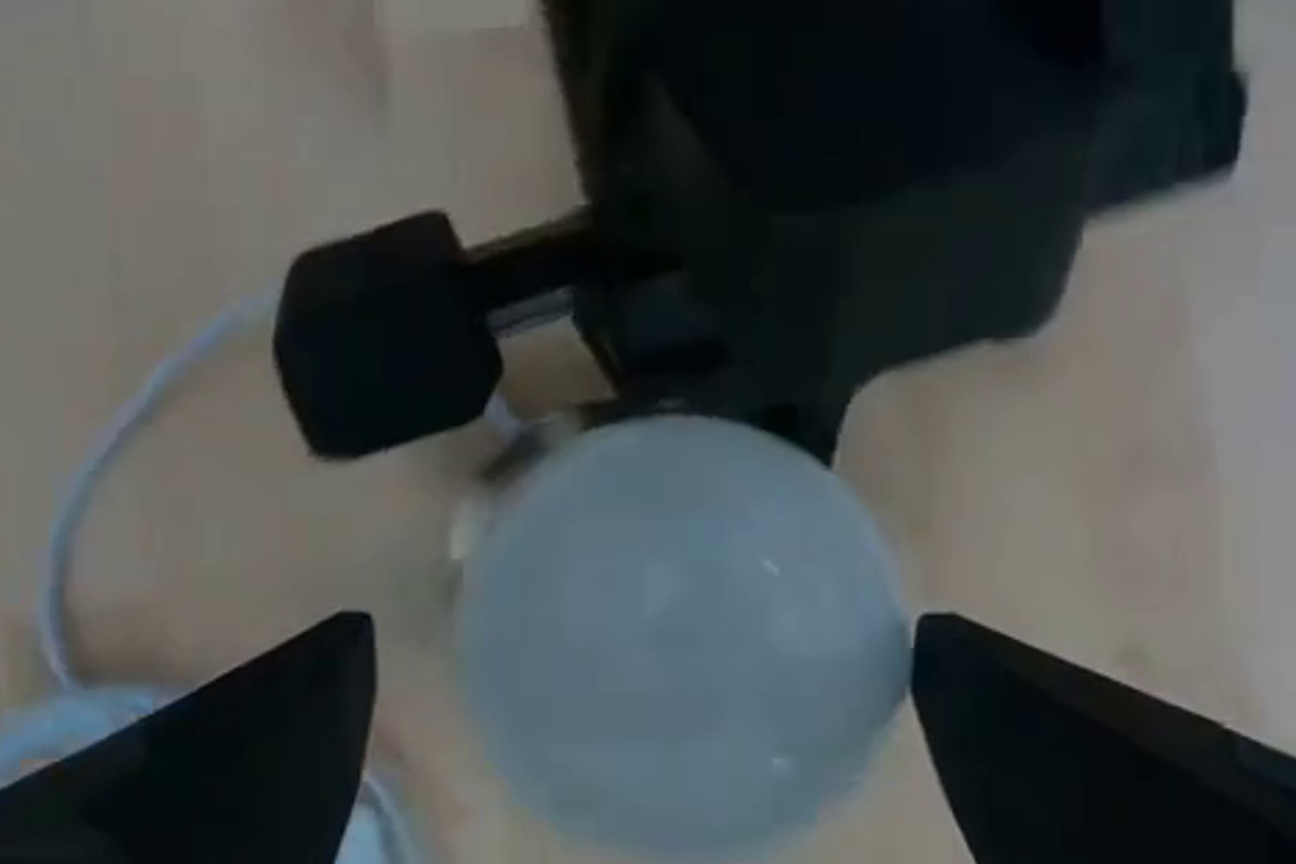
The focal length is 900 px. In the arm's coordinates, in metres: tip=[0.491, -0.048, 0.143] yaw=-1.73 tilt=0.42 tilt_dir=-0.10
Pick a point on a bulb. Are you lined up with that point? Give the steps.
Bulb: pixel (677, 635)
Where the gripper would land: (646, 639)
Error right in the picture ≈ 0.003 m
Error up in the picture ≈ 0.000 m
Picture right, in the arm's axes = (cos(yaw), sin(yaw)) = (cos(-1.73), sin(-1.73)) = (-0.159, -0.987)
Picture up, in the arm's axes = (-sin(yaw), cos(yaw)) = (0.987, -0.159)
Move = error right * picture right + error up * picture up = 0.003 * (-0.159, -0.987) + 0.000 * (0.987, -0.159) = (0.000, -0.003) m
Goal = tip + move = (0.491, -0.048) + (0.000, -0.003) = (0.491, -0.051) m
Distance to move = sqrt(0.000^2 + (-0.003)^2) = 0.003 m
Lined up (within 0.02 m)? 0.003 < 0.02, so yes
